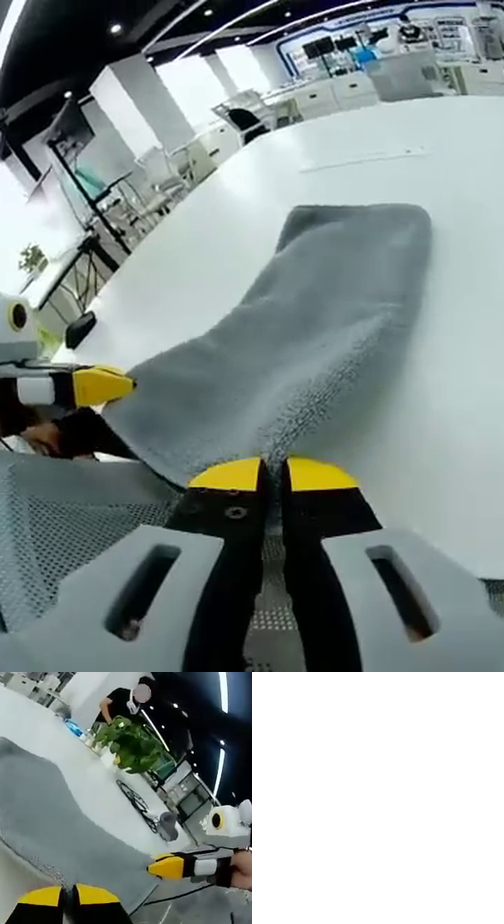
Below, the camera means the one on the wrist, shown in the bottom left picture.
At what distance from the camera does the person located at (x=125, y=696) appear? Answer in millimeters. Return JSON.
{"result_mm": 1627}
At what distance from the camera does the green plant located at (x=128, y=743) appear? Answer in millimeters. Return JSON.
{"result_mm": 835}
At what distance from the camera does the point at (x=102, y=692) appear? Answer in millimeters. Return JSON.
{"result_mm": 2921}
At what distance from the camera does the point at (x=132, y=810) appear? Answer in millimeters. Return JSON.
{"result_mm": 724}
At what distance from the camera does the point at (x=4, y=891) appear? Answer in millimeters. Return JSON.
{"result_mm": 131}
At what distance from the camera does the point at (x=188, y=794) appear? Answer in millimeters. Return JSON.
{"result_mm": 6145}
